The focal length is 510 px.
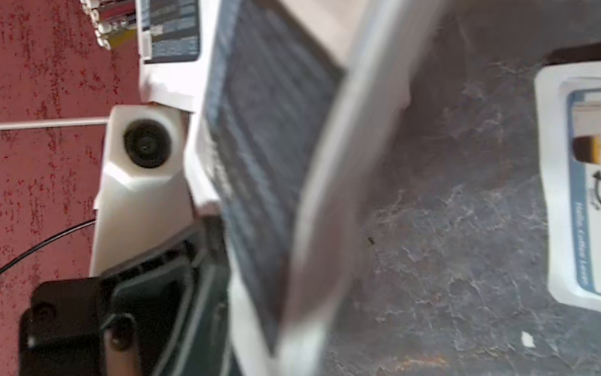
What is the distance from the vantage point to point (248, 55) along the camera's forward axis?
0.357 ft

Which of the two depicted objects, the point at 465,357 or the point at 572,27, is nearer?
the point at 572,27

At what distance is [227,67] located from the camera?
4.67 inches

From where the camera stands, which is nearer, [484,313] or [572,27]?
[572,27]

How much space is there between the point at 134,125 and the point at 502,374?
0.225 meters

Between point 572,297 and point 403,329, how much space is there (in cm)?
13.4

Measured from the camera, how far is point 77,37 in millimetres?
663

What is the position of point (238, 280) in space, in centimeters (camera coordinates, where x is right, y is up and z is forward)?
(-1.5, -2.0, 12.0)

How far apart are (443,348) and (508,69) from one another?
0.159 m

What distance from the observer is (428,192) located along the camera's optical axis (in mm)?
323

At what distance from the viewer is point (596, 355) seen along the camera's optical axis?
246 millimetres

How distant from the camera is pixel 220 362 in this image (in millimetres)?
141

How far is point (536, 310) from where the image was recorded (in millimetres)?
268

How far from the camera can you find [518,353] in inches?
11.02

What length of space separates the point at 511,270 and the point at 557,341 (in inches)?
1.40

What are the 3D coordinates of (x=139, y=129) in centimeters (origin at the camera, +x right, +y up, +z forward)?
(-7.2, 2.4, 21.6)

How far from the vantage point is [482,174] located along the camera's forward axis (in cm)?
28.6

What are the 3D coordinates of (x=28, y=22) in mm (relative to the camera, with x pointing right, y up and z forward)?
(-371, 209, 632)

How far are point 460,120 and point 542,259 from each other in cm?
7.9
